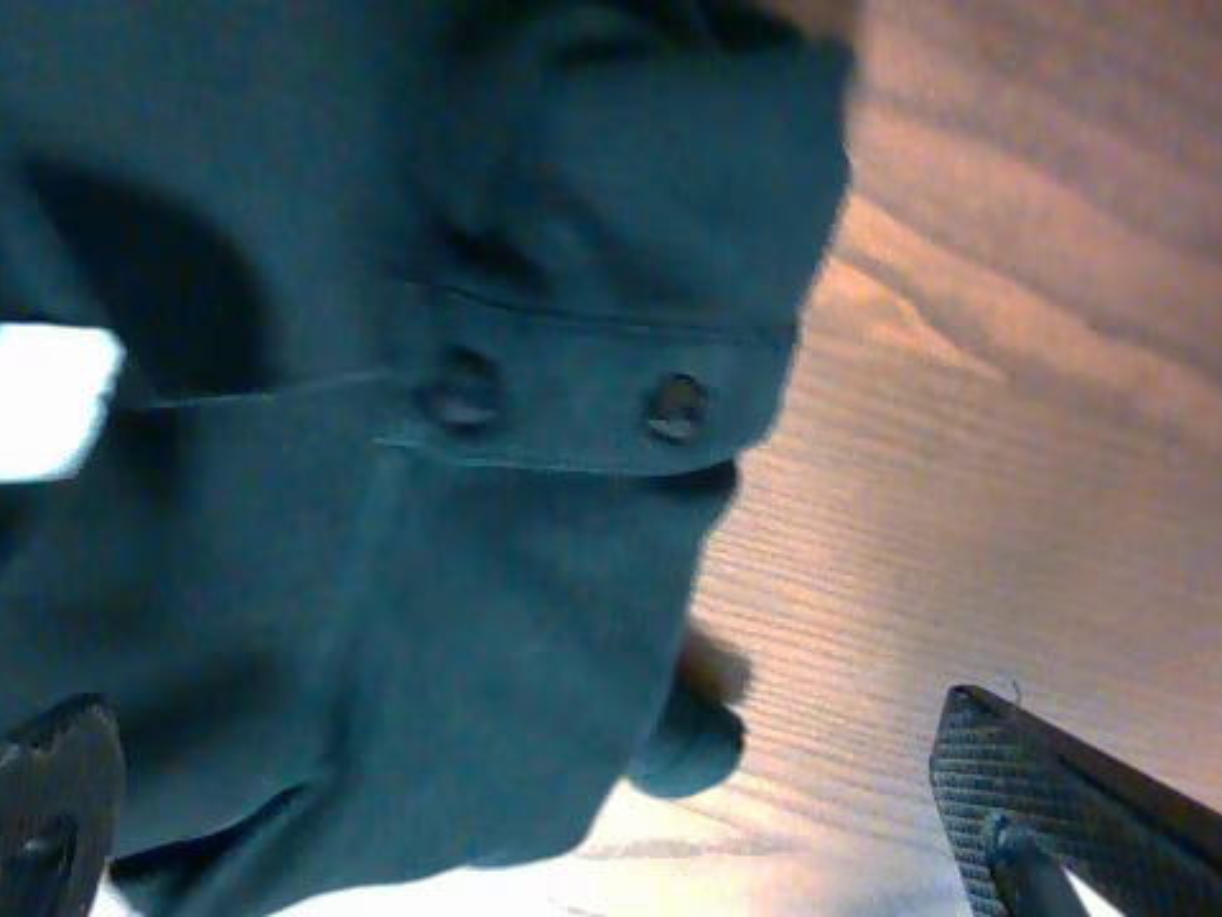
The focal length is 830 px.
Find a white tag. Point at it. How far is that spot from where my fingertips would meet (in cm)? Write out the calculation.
Where the fingertips would meet: pixel (517, 758), depth ~ 9.5 cm
White tag: pixel (39, 403), depth ~ 20.2 cm
Forward = object depth - fingertip depth = 20.2 - 9.5 = 10.7 cm
Right of the fingertips ~ -11.8 cm
Down from the fingertips ~ -4.7 cm
Total distance = sqrt(forward**2 + right**2 + down**2) = sqrt(10.7**2 + (-11.8)**2 + (-4.7)**2) = 16.6 cm
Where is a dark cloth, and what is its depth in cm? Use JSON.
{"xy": [276, 513], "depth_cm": 20.8}
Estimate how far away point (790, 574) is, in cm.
24.8
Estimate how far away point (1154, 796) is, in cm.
6.9
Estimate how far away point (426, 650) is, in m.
0.214
